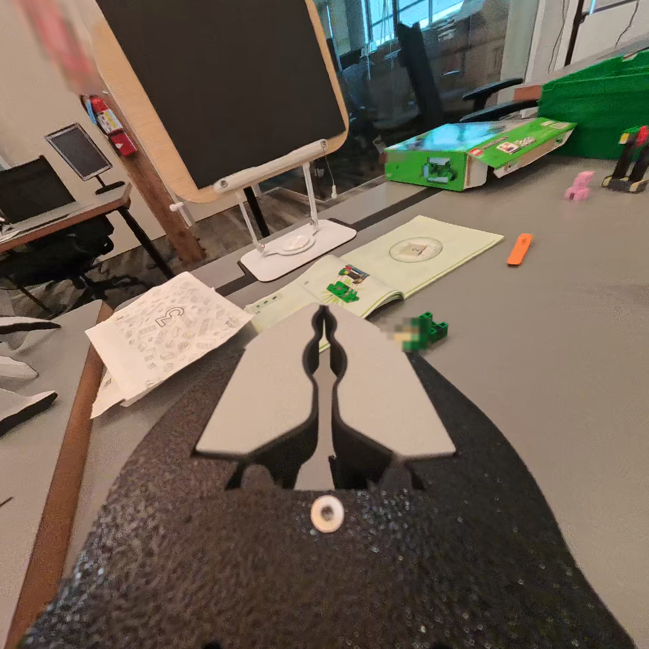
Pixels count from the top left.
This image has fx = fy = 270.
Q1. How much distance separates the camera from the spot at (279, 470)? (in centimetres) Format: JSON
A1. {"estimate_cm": 7.1}

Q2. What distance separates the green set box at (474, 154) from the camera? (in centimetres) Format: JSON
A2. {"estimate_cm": 52.1}

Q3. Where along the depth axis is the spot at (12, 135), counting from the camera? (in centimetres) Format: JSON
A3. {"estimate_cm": 248.3}

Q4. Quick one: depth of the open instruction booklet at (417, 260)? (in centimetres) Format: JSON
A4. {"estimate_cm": 43.0}

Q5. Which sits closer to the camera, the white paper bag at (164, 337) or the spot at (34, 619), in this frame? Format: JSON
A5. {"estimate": "spot at (34, 619)"}

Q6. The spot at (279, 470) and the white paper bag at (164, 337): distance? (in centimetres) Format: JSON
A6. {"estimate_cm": 37.0}

